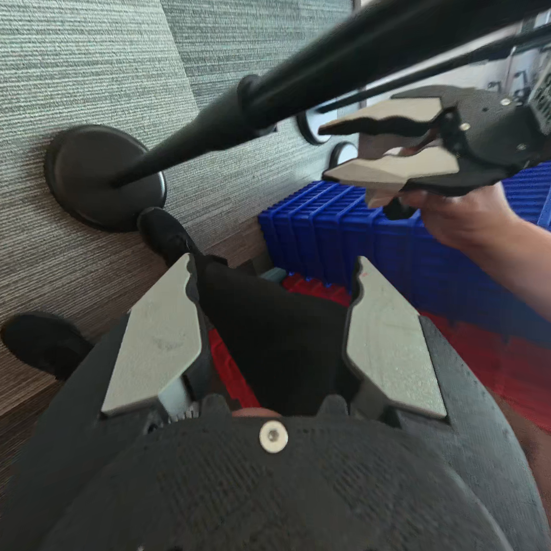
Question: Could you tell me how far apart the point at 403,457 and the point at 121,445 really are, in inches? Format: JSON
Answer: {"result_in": 2.4}

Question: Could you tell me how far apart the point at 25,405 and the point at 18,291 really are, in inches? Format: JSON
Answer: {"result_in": 11.4}

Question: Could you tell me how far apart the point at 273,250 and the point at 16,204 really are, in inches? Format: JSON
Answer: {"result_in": 27.8}

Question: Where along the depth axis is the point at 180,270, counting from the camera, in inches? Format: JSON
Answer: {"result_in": 4.4}

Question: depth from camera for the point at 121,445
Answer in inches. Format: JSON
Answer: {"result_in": 2.0}

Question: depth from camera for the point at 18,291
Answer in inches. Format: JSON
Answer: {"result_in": 20.2}

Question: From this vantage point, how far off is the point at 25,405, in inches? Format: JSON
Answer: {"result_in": 22.2}

